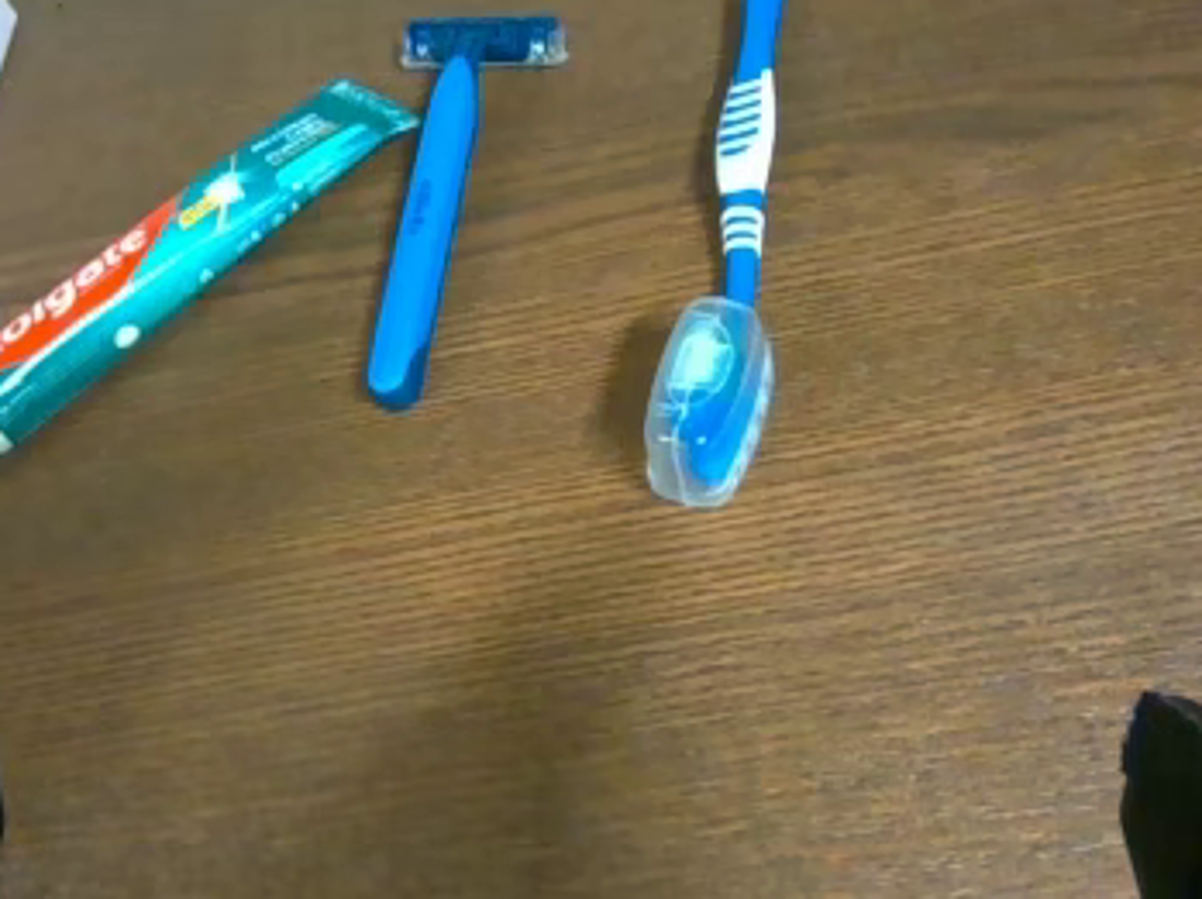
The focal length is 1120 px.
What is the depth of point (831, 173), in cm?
25.6
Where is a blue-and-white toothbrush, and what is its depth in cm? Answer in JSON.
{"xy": [704, 401], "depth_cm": 20.7}
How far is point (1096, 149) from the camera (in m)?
0.247
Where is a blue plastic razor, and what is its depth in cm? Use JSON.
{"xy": [452, 46], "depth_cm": 29.6}
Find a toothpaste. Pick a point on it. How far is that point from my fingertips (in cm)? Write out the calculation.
Where the fingertips would meet: pixel (528, 768), depth ≈ 9.5 cm
Toothpaste: pixel (32, 366), depth ≈ 24.3 cm
Ahead = object depth − fingertip depth = 24.3 − 9.5 = 14.8 cm
Right of the fingertips ≈ -10.9 cm
Down from the fingertips ≈ -3.3 cm
Total distance = √(ahead² + right² + down²) = √(14.8² + (-10.9)² + (-3.3)²) = 18.7 cm
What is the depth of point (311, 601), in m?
0.221
